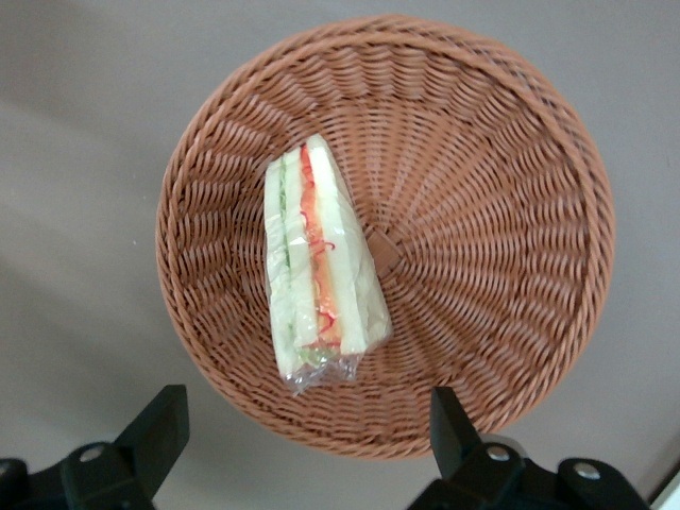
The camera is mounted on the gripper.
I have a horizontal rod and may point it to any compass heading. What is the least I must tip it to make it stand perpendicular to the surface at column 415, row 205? Roughly 85 deg.
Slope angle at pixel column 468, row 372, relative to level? Roughly 56 deg.
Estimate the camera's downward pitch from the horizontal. Roughly 75 deg.
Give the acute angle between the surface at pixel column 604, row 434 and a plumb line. Roughly 90 deg.
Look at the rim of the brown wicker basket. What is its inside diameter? Roughly 271 mm.
